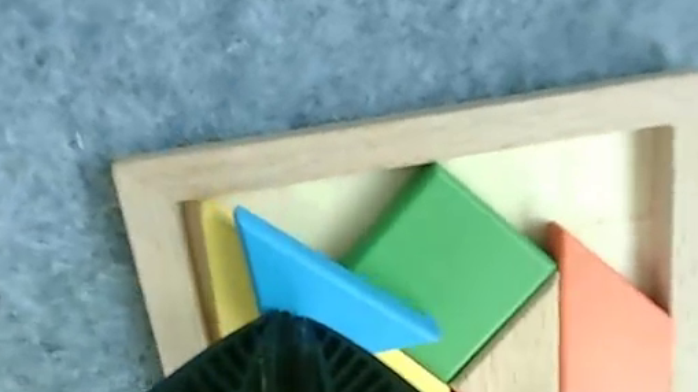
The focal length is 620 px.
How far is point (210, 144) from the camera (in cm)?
12.3
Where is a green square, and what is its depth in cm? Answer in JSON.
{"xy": [454, 261], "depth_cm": 12.6}
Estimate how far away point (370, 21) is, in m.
0.12
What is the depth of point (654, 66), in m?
0.13
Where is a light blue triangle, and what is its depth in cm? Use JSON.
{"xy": [318, 276], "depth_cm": 11.7}
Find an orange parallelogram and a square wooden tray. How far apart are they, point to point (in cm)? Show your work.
Orange parallelogram: at (612, 350), depth ≈ 13.5 cm
Square wooden tray: at (428, 140), depth ≈ 12.0 cm
Gap in the image plane ≈ 6.1 cm
Depth gap = 13.5 - 12.0 = 1.5 cm
Distance = √(gap in the image plane² + depth gap²) = √(6.1² + 1.5²) = 6.3 cm
